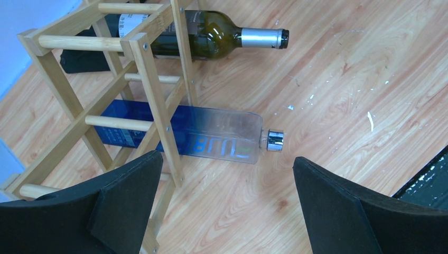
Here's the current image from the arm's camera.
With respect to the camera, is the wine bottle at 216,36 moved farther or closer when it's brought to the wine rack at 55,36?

closer

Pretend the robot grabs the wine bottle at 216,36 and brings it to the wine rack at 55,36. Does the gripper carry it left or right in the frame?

left

